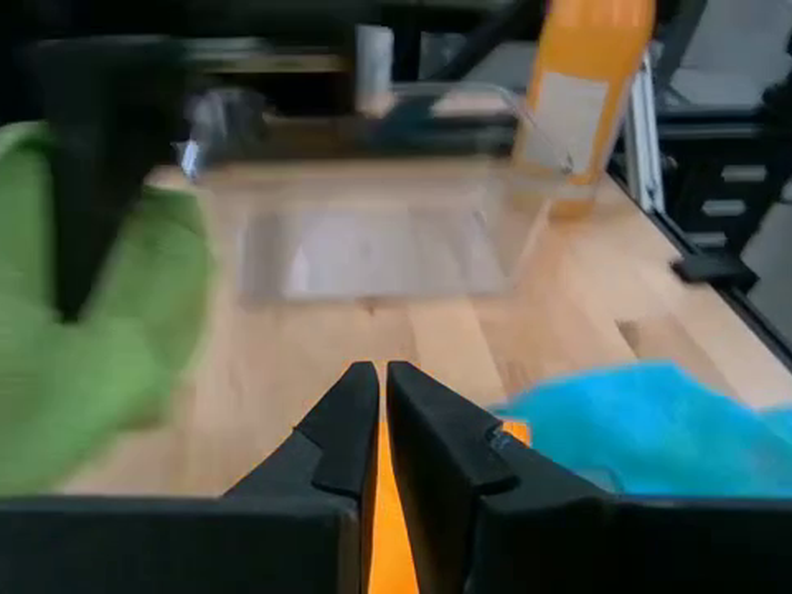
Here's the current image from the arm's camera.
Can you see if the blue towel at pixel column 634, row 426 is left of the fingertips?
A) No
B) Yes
A) No
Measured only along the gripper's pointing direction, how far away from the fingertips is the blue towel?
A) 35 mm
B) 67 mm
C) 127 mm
C) 127 mm
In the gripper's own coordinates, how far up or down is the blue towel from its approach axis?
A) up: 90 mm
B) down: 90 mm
B) down: 90 mm
